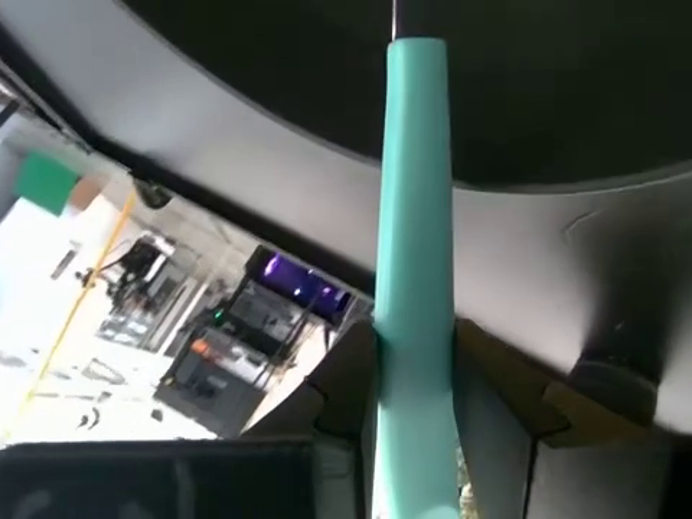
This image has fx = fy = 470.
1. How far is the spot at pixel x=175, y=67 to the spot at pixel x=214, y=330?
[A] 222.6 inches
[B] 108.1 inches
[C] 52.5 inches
[B] 108.1 inches
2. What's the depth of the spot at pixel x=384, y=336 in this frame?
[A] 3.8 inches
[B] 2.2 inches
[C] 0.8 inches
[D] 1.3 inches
[A] 3.8 inches
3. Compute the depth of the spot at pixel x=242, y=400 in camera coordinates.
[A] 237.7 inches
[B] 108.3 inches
[B] 108.3 inches
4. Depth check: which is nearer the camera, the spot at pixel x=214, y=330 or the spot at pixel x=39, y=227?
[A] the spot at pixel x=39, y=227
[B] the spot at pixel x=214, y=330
[B] the spot at pixel x=214, y=330
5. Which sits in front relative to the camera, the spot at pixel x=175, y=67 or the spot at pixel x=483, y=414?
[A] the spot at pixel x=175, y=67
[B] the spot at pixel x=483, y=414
[B] the spot at pixel x=483, y=414
